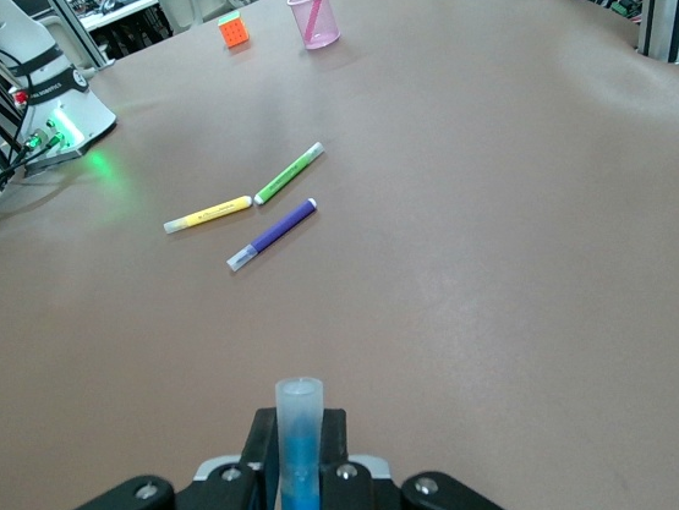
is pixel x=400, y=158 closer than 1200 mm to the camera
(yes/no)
Yes
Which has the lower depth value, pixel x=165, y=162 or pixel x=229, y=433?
pixel x=229, y=433
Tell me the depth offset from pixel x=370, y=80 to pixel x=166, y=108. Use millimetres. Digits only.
248
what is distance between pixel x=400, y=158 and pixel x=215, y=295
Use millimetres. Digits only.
290
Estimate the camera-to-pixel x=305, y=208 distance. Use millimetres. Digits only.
584
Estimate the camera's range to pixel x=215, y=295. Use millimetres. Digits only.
536
